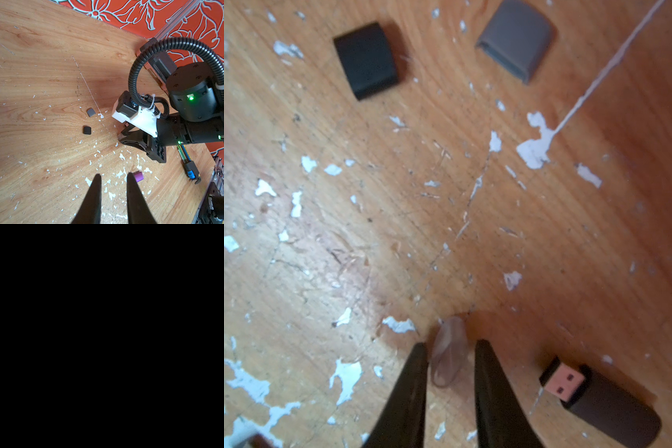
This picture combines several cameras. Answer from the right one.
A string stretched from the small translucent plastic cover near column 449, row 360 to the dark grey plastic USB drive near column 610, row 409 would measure 6.5 centimeters.
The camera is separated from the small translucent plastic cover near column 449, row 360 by 9.7 centimeters.
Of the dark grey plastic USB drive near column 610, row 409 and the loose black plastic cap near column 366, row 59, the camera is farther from the dark grey plastic USB drive.
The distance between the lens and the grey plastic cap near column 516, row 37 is 7.9 centimeters.
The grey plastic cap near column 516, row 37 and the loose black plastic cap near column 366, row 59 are 4.5 centimeters apart.
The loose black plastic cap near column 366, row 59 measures 1.5 centimeters across.
